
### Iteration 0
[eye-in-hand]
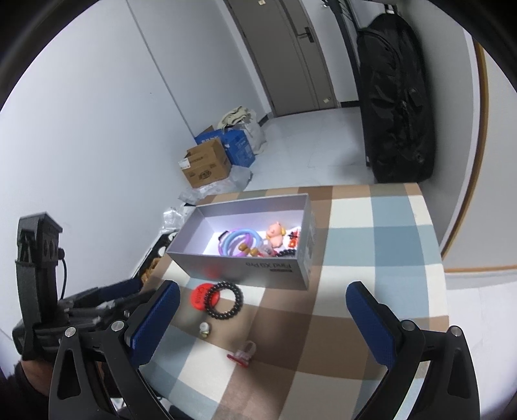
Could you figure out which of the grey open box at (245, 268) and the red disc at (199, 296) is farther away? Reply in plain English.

The red disc is deeper.

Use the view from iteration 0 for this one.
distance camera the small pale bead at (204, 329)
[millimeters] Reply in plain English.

208 mm from the camera.

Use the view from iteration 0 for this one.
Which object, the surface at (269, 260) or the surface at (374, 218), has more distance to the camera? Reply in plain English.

The more distant is the surface at (374, 218).


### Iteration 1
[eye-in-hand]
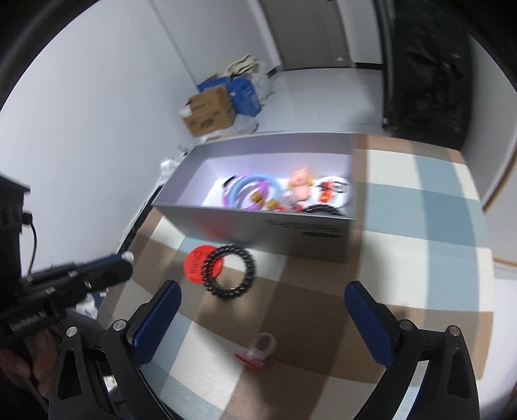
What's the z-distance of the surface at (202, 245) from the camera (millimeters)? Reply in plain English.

206 mm or so.

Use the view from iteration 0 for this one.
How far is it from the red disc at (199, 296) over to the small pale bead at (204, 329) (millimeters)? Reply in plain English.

They're about 53 mm apart.

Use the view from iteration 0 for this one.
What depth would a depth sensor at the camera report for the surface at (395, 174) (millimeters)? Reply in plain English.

Roughly 397 mm.


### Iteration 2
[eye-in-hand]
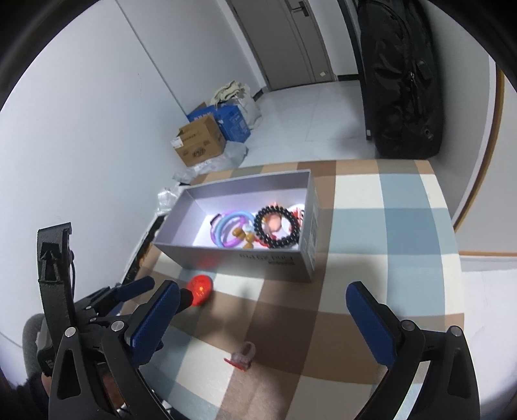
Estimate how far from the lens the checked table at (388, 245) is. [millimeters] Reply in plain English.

179 mm from the camera.

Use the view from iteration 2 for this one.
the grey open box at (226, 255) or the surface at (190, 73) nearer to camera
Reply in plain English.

Looks like the grey open box at (226, 255).

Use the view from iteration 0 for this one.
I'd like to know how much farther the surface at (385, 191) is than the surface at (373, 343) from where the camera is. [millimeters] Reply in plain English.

By about 208 mm.

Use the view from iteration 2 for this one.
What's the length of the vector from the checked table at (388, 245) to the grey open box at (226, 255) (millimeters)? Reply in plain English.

About 165 mm apart.

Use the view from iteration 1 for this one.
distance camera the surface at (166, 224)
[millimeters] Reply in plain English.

252 mm or so.

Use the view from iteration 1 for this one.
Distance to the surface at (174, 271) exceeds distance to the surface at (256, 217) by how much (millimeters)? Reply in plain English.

My estimate is 68 mm.

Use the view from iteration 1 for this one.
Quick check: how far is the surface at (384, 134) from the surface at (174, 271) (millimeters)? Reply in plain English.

~1097 mm

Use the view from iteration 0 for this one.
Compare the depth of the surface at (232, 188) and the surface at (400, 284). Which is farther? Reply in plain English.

That would be the surface at (232, 188).

